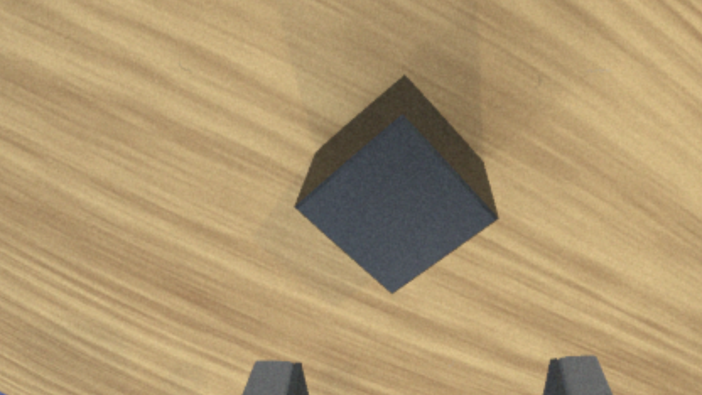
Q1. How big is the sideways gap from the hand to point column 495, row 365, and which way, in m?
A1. Maybe 0.035 metres to the right.

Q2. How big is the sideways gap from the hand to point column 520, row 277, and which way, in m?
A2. Maybe 0.041 metres to the right.

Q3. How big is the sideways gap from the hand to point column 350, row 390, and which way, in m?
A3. Maybe 0.037 metres to the left.

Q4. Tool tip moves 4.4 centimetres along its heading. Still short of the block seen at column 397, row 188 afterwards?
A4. Yes

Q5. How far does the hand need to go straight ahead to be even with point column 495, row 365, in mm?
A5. Point column 495, row 365: 104 millimetres.

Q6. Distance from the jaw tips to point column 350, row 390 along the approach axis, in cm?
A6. About 10.3 centimetres.

